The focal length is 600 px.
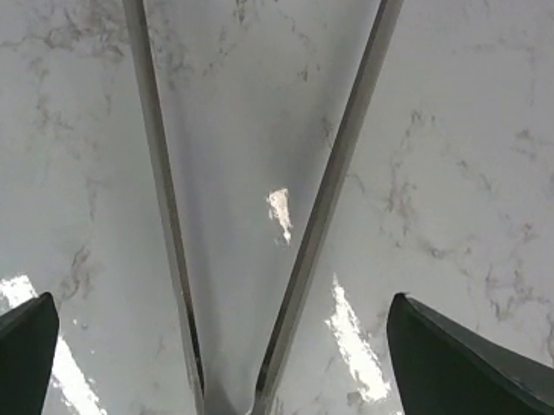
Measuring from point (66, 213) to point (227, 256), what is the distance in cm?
5.9

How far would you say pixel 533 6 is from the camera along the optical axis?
21.5 centimetres

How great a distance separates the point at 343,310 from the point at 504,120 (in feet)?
0.289

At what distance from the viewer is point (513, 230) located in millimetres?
222

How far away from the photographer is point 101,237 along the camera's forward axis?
206 mm

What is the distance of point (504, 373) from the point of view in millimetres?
97

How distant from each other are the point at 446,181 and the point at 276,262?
67 mm

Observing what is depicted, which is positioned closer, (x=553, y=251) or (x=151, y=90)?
(x=151, y=90)

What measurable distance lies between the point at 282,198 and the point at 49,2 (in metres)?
0.104

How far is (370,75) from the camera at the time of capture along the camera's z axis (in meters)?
0.211

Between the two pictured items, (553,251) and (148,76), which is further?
(553,251)

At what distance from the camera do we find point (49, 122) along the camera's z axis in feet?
0.658

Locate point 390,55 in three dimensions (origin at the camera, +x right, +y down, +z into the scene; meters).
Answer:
(0.039, -0.052, 0.211)

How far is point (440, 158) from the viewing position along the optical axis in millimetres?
216

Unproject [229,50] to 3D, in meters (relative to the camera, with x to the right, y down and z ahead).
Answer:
(-0.017, -0.053, 0.205)

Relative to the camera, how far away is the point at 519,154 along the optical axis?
0.219 metres

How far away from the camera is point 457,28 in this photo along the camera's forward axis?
21.2 centimetres

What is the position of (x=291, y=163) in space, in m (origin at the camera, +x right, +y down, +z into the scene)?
(0.005, -0.015, 0.211)

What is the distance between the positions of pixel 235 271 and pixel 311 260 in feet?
0.090

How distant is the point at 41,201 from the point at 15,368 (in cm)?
9.6
